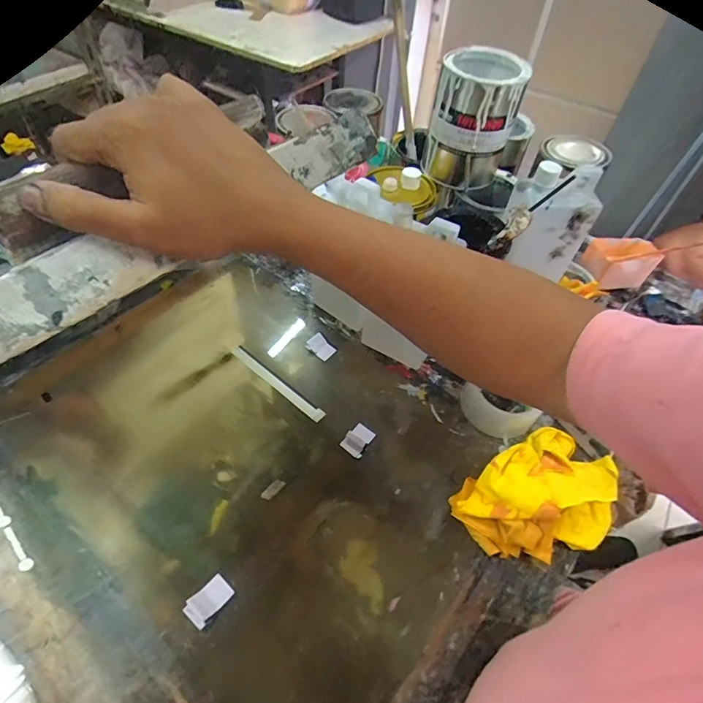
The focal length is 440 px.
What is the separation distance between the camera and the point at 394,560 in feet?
1.88

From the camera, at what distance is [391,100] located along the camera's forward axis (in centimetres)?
201.1

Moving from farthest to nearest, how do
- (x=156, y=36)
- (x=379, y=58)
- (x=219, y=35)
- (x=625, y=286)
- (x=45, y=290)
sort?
(x=156, y=36), (x=379, y=58), (x=219, y=35), (x=625, y=286), (x=45, y=290)

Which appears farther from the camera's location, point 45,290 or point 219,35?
point 219,35

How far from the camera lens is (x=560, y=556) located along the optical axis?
0.48 metres

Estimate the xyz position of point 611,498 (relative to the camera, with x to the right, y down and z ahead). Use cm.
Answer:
(29.9, 16.9, 50.2)

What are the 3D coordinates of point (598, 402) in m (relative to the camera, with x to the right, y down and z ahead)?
(0.155, 0.032, 0.273)

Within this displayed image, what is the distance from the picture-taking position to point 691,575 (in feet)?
0.77

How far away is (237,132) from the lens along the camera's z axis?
0.892ft

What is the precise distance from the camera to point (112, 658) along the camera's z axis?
0.40 meters

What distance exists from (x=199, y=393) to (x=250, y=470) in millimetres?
383

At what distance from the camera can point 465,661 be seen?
410 millimetres

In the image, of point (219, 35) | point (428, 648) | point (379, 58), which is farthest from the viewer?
point (379, 58)

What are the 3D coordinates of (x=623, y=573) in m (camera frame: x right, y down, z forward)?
(0.178, 0.145, 0.285)

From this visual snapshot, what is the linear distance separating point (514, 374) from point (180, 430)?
1.34 m

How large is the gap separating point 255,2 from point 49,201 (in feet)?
6.57

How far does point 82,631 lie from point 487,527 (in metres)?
0.41

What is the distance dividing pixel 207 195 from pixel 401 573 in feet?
1.68

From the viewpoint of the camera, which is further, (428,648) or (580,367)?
(428,648)

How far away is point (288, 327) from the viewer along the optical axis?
0.65 metres

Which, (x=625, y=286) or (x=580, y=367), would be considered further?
(x=625, y=286)

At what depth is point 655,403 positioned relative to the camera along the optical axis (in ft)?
0.83

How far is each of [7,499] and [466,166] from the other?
68.0cm
